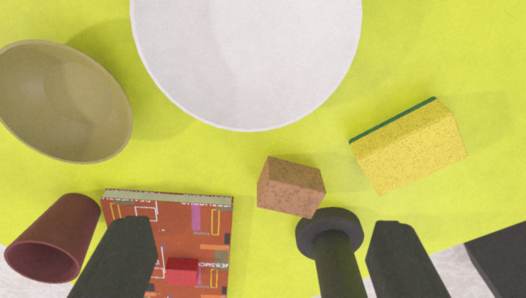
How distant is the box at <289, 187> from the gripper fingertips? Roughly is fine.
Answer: 214 millimeters
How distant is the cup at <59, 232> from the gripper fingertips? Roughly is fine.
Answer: 304 millimeters
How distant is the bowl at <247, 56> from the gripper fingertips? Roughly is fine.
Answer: 208 millimeters
